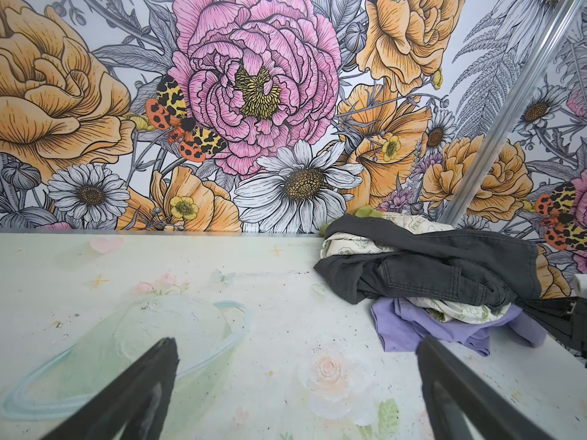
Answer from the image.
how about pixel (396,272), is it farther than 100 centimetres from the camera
no

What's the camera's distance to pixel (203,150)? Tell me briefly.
About 52 centimetres.

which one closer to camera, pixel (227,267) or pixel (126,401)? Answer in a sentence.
Pixel (126,401) is closest.

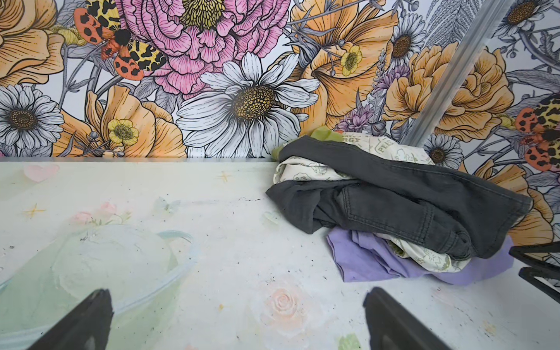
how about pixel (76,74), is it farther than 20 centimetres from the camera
yes

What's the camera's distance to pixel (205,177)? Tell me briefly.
About 53 centimetres.

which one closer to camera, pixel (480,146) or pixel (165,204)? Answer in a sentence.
Pixel (165,204) is closest.

